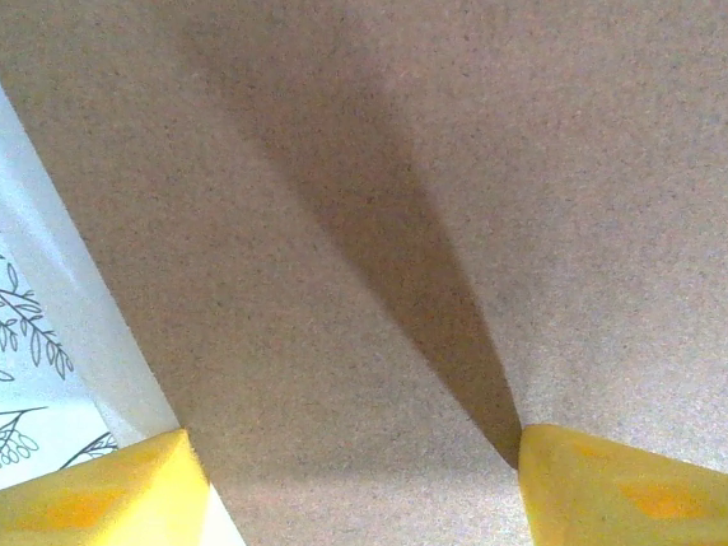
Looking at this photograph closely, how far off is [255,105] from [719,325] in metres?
0.098

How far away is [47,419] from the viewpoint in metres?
0.111

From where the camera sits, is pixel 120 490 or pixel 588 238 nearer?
pixel 120 490

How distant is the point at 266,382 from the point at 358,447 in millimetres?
24

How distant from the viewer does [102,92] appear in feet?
0.270

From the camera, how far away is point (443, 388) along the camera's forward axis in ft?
0.326

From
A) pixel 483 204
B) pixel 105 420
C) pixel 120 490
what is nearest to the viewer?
pixel 120 490

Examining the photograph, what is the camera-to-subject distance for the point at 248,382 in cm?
9.6

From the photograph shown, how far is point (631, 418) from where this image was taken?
10.2cm

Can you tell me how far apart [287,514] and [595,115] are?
0.098 metres

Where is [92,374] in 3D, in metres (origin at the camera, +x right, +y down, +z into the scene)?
(-0.058, 0.022, 0.104)

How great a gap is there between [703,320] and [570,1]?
6.5cm

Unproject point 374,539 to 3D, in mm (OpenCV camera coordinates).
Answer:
(2, 58, 108)

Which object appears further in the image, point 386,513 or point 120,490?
point 386,513

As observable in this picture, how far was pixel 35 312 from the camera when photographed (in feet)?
0.341

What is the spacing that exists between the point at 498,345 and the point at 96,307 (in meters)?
0.078

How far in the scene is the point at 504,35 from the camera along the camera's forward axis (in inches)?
3.24

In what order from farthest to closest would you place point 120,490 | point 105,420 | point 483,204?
point 105,420, point 483,204, point 120,490

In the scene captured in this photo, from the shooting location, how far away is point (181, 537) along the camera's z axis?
0.080m

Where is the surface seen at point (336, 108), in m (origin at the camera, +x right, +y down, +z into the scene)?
(-0.005, -0.028, 0.085)

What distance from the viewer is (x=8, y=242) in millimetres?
99

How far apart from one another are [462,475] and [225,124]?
0.084 meters
